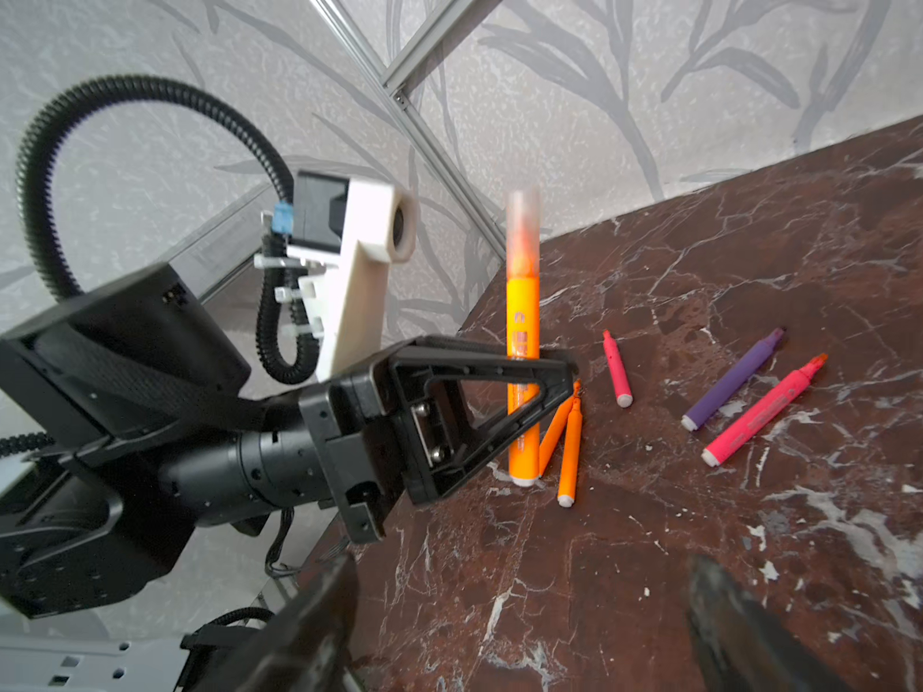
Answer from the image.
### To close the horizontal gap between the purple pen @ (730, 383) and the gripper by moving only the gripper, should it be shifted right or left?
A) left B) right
B

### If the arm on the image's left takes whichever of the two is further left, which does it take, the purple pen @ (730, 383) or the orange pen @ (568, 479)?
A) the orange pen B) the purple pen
A

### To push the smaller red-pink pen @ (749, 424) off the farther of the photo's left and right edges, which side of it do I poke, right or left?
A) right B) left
A

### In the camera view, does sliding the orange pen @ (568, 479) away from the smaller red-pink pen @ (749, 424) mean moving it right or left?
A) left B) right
A

